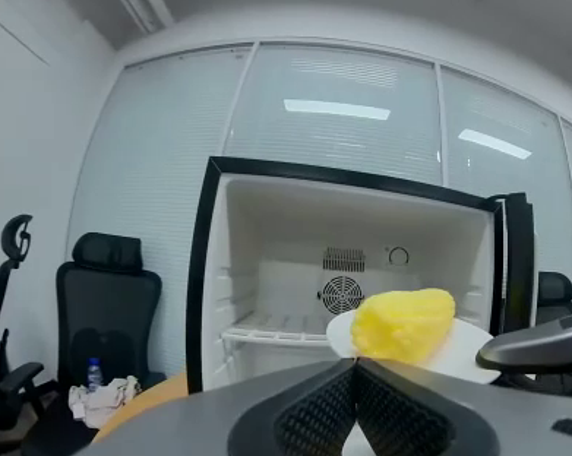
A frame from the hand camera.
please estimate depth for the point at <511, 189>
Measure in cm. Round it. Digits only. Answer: 77
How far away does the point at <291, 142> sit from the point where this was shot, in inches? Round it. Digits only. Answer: 40
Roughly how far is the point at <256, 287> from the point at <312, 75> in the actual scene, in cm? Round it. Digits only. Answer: 116
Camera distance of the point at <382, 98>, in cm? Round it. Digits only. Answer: 99
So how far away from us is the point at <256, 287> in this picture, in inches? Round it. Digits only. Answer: 17
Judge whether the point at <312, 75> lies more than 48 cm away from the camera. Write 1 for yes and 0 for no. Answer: 1
